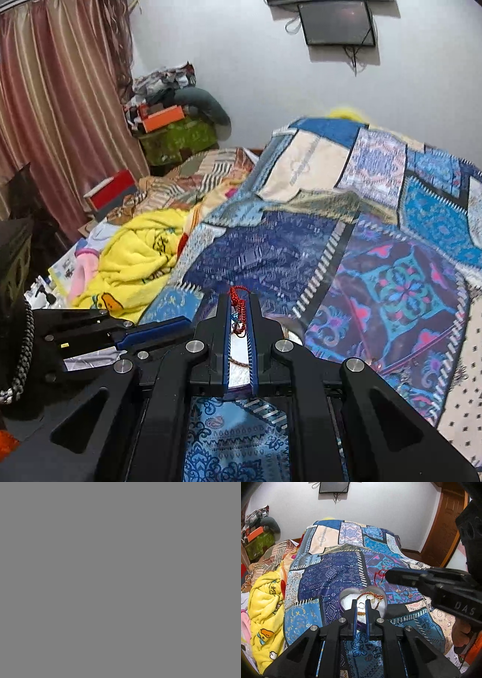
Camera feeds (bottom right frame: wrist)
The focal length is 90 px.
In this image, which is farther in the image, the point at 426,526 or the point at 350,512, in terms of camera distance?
the point at 426,526

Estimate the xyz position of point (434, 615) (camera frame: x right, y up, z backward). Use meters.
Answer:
(0.233, -0.116, -0.211)

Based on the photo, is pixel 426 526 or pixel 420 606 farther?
pixel 426 526

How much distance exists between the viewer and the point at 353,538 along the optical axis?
58.7cm

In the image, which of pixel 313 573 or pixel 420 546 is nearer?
pixel 313 573

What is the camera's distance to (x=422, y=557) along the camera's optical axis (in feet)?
6.035

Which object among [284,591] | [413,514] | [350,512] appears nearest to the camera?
[284,591]

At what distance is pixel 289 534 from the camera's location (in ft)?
3.341

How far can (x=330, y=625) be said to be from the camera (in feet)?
0.233

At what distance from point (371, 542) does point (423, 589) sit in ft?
2.036

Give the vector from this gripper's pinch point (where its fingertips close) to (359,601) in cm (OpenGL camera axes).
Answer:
(-0.5, -1.2, -5.8)

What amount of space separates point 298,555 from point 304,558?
141mm

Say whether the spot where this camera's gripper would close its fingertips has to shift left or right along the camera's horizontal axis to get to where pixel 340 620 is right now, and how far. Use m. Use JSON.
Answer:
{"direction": "left", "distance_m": 0.020}

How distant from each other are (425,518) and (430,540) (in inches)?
20.46

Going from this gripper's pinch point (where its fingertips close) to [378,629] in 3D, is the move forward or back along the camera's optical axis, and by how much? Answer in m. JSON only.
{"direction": "back", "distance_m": 0.060}

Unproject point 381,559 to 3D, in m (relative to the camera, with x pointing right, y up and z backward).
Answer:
(0.070, 0.071, -0.325)

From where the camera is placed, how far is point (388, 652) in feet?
0.144

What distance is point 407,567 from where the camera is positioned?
34.0 cm

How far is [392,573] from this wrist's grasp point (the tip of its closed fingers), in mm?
62

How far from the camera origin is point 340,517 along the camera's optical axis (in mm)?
1130

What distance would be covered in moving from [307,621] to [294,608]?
0.206ft

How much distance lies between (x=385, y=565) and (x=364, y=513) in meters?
1.296

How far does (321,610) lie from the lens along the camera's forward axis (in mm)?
190

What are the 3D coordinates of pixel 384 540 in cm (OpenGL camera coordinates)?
(18.7, 32.2, -70.9)

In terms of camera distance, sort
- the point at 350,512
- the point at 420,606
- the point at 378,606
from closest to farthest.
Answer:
the point at 378,606
the point at 420,606
the point at 350,512

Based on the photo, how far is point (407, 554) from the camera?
1.862 meters

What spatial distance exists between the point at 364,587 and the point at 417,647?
197mm
